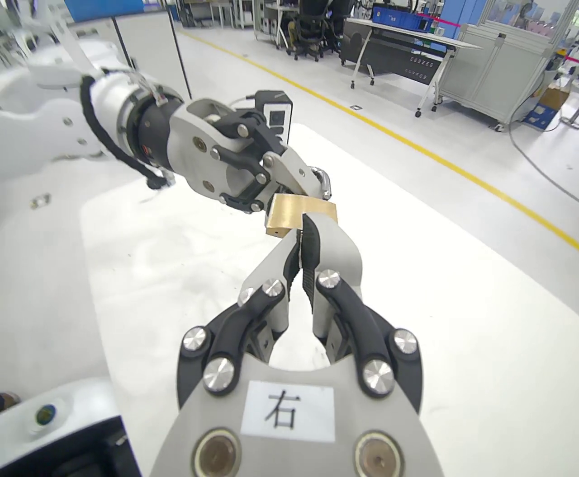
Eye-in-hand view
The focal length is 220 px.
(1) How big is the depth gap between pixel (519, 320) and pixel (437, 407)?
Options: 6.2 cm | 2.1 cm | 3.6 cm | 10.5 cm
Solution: 6.2 cm
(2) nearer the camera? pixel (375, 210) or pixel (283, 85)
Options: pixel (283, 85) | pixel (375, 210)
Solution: pixel (375, 210)
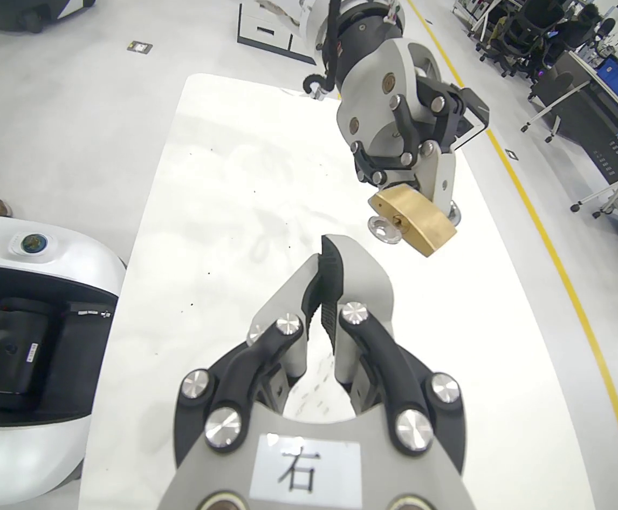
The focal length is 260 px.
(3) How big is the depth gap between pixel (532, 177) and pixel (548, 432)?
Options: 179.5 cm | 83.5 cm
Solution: 179.5 cm
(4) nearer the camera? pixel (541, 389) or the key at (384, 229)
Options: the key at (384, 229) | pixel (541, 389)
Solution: the key at (384, 229)
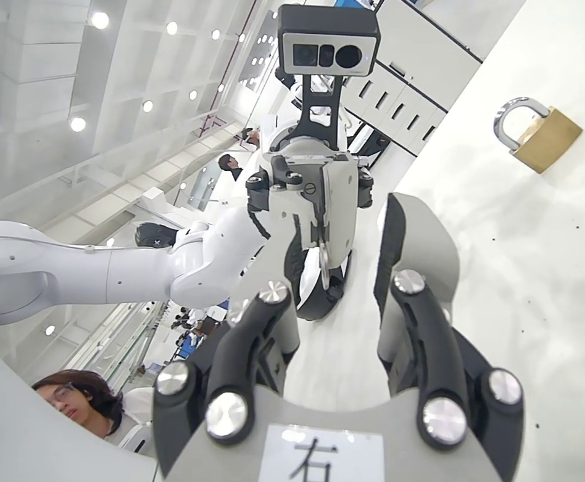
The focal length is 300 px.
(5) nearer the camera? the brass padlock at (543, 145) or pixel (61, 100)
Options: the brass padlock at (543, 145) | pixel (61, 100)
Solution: the brass padlock at (543, 145)
